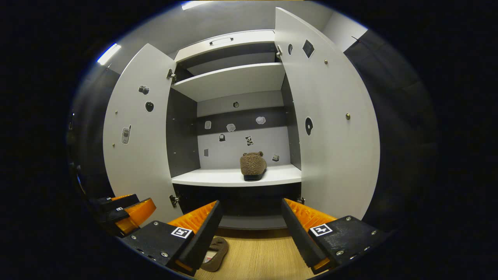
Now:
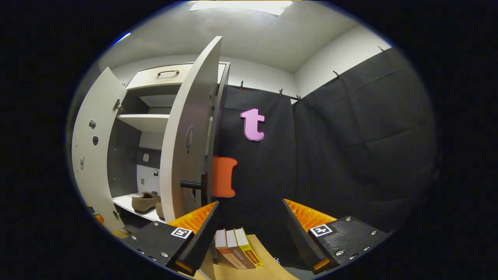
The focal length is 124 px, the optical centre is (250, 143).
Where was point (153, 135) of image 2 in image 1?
[210, 102]
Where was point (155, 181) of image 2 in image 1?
[223, 147]
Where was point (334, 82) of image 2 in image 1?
[357, 44]
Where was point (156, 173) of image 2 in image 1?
[223, 138]
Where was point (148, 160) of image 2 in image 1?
[210, 126]
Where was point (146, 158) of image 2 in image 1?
[208, 126]
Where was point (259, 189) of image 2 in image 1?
hidden
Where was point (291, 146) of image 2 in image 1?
hidden
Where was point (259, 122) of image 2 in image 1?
hidden
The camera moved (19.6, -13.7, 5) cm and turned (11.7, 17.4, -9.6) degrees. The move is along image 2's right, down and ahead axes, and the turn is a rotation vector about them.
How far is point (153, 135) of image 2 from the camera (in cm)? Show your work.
Same point in image 1: (210, 102)
Lens distortion: too large to triangulate
Depth by eye ≈ 57.1 cm
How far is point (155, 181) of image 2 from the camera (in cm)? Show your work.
Same point in image 1: (223, 147)
Lens distortion: too large to triangulate
Depth by eye ≈ 52.4 cm
